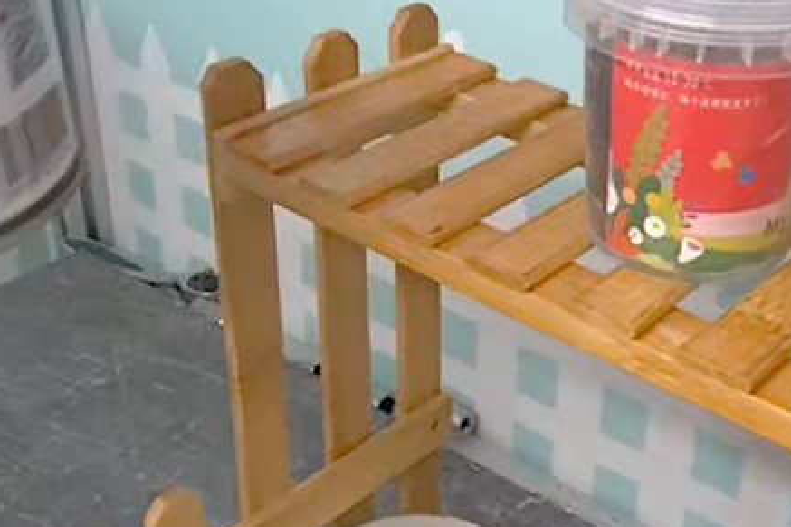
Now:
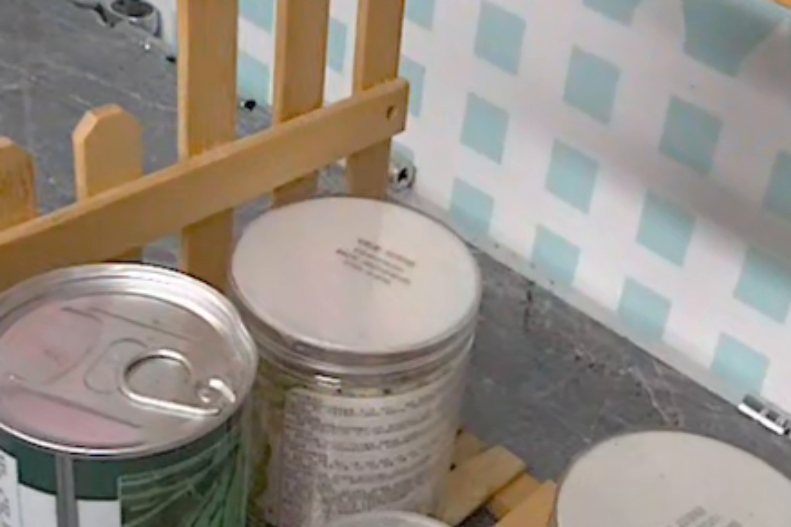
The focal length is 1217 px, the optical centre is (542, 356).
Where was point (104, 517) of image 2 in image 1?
out of view
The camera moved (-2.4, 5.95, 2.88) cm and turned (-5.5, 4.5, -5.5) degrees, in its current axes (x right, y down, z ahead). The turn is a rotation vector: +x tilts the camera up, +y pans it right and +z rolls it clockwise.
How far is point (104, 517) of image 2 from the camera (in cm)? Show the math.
Same point in image 1: out of view, so can't triangulate
Depth ≈ 30.9 cm
